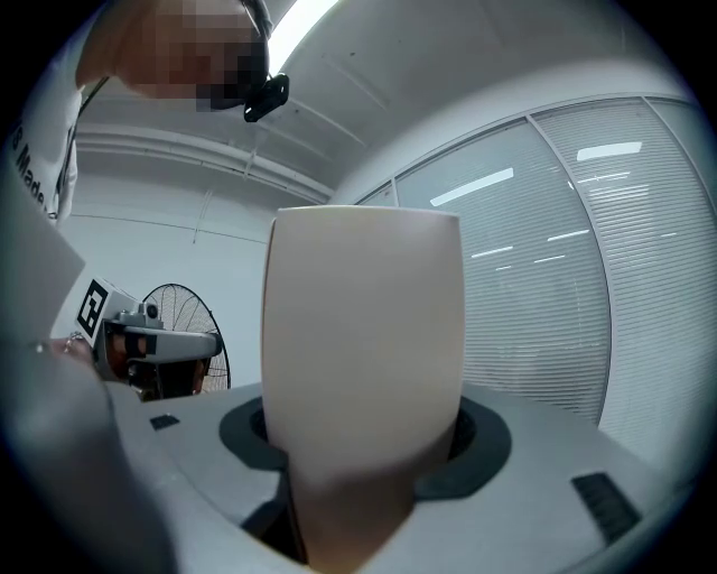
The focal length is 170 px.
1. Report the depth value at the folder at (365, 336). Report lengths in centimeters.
Approx. 5.9 cm
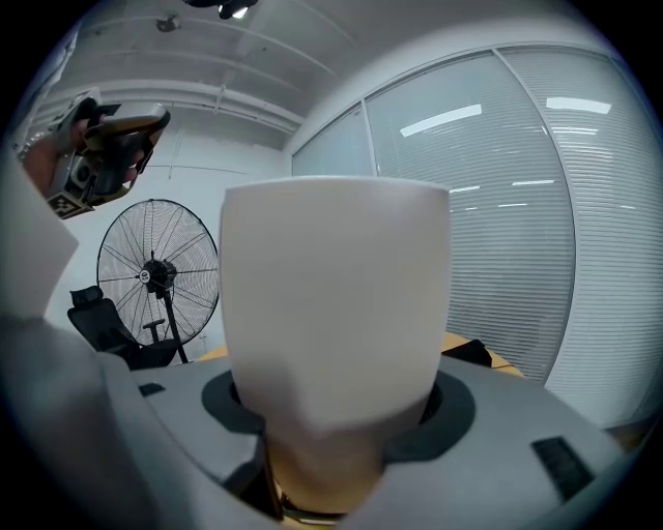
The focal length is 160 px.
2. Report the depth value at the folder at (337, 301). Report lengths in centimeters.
Approx. 5.0 cm
